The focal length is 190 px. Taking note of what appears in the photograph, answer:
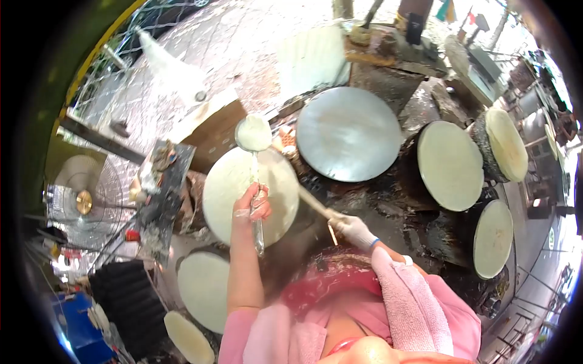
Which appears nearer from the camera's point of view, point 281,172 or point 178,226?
point 281,172

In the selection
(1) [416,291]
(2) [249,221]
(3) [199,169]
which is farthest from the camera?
(3) [199,169]

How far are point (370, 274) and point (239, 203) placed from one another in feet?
0.96

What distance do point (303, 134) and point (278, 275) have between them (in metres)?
1.02

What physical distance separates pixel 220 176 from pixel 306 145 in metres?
0.35

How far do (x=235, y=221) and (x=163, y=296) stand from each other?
7.266 ft

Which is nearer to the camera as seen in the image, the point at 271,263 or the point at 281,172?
the point at 281,172

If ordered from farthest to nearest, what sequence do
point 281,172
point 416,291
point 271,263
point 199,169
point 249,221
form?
point 199,169 > point 271,263 > point 281,172 > point 249,221 > point 416,291

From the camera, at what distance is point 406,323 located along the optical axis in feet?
0.56

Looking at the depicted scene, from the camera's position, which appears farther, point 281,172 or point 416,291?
point 281,172

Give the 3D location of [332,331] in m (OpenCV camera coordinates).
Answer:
(0.036, 0.187, 0.202)

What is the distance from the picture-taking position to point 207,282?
0.57 metres

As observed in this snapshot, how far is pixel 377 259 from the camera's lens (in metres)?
0.34

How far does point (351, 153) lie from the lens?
0.64 m

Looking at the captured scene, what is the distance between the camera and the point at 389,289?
241 millimetres

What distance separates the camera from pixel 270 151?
26.42 inches

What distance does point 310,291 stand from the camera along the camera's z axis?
318 millimetres

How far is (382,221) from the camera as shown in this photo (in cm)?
133.0

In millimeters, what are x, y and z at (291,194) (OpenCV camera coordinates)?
(-48, 2, 624)

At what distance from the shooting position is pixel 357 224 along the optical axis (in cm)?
51.3

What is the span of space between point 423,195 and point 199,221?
1.04m

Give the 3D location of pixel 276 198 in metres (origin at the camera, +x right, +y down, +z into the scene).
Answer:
(-0.098, 0.016, 0.629)

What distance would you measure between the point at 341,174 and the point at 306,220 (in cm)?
71.0
